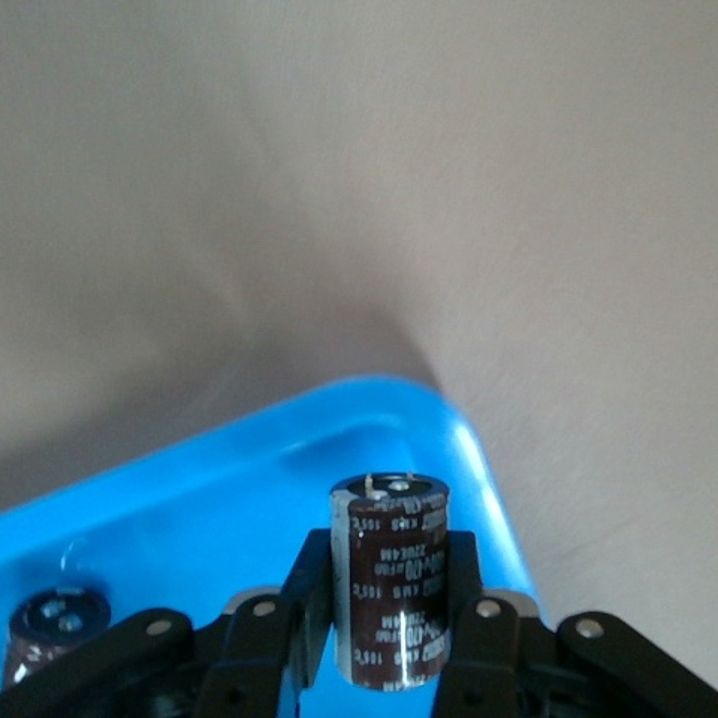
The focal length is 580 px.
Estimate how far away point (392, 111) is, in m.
0.18
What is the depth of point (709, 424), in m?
0.22
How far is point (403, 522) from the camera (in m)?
0.13
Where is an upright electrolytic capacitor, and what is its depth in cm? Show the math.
Pixel: (388, 575)
Edges: (389, 473), (391, 690)
Size in the image = √((391 - 389)² + (690 - 473)²) = 217 px
Actual size ≈ 5.0 cm
Depth = focal length × actual size / size in the image = 580 × 5.0 / 217 = 13.4 cm
